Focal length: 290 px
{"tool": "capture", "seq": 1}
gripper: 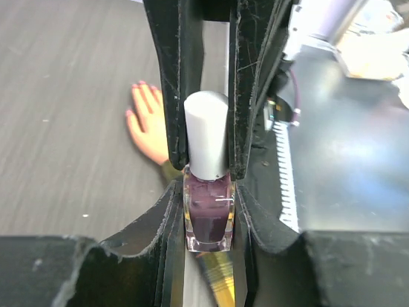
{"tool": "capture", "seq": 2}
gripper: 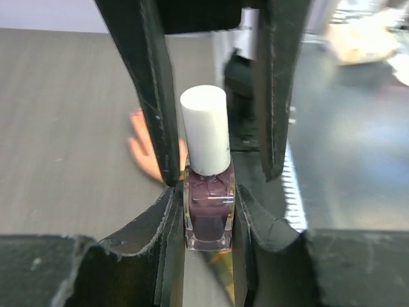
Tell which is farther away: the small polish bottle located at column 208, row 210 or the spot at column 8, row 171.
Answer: The spot at column 8, row 171
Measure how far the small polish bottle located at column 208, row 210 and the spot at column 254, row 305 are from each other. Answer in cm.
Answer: Roughly 4.6cm
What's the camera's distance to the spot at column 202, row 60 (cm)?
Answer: Roughly 68.8cm
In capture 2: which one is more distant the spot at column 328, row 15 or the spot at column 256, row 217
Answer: The spot at column 328, row 15
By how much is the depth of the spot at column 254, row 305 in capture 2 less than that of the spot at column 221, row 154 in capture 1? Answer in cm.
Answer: 3.9cm
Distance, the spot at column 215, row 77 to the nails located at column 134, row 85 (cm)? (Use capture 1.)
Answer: Roughly 17.4cm
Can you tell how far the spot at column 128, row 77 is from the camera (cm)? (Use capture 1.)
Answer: Roughly 54.7cm
